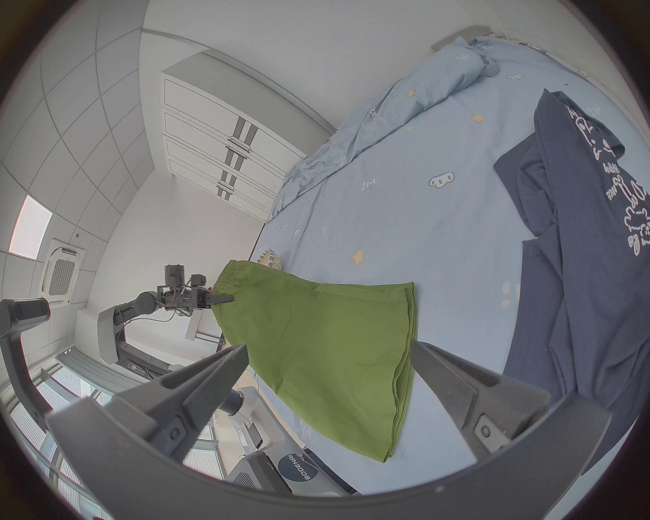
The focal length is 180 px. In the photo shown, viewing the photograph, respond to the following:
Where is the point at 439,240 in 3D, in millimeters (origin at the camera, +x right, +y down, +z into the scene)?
(186, -33, 251)

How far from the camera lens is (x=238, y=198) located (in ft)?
7.28

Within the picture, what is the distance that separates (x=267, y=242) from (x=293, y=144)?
855 millimetres

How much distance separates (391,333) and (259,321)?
0.29 metres

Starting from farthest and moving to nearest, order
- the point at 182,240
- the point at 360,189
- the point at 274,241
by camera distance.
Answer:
the point at 182,240 → the point at 274,241 → the point at 360,189

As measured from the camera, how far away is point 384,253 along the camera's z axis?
335mm

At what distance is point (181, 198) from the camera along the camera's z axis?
274.2 centimetres

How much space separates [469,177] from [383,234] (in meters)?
0.20

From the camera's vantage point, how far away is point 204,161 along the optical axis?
1.61 metres

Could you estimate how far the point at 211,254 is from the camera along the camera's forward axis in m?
3.05

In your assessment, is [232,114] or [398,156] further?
[232,114]

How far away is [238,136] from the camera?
124.7cm

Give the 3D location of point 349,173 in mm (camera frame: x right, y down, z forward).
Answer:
(96, -326, 615)

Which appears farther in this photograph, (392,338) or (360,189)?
(360,189)

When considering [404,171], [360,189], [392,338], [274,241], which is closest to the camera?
[392,338]

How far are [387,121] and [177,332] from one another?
4086 millimetres

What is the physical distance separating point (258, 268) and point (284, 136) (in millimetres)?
1306

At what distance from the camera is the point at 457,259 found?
0.21m

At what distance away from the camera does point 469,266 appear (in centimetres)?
19.8

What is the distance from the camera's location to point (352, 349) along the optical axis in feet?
0.94

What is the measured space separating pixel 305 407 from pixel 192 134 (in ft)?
7.22

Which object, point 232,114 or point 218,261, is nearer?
point 232,114

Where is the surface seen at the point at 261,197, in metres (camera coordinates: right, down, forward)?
(-0.797, -0.800, 2.093)
